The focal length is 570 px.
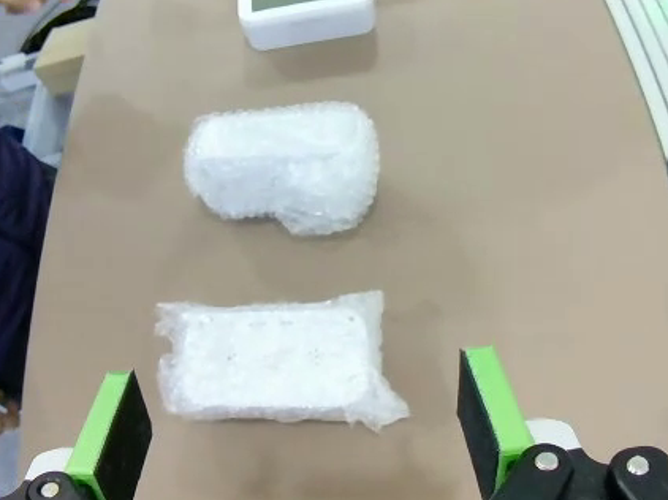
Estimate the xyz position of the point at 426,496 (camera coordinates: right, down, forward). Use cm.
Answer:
(7.1, 18.4, 40.0)

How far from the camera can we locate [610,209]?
1.511 ft

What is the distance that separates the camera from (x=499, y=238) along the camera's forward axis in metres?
0.466

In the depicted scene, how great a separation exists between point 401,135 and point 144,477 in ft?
1.218

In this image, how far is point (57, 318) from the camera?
491mm

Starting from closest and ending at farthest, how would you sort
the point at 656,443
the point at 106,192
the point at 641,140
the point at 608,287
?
the point at 656,443
the point at 608,287
the point at 641,140
the point at 106,192

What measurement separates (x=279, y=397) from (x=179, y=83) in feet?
1.171

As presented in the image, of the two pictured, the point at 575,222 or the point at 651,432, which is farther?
the point at 575,222

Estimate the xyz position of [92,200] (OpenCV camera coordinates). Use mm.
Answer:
(-239, -48, 535)

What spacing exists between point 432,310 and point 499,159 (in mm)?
151

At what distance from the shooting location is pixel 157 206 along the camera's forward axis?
52.1cm

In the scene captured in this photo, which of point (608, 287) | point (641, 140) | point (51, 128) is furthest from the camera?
point (51, 128)

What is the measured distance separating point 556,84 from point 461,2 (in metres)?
0.140

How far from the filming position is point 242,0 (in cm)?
54.2

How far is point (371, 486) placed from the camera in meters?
0.408

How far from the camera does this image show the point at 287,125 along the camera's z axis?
17.19 inches

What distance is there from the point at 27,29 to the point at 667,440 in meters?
2.494

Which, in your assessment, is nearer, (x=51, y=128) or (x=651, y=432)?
(x=651, y=432)

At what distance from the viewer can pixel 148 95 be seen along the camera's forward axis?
57.3cm

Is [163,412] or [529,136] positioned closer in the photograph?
[163,412]

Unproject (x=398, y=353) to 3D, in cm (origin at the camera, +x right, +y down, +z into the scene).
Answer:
(5.0, 8.1, 44.3)

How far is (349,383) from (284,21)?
0.354 meters

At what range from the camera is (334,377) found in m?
0.388
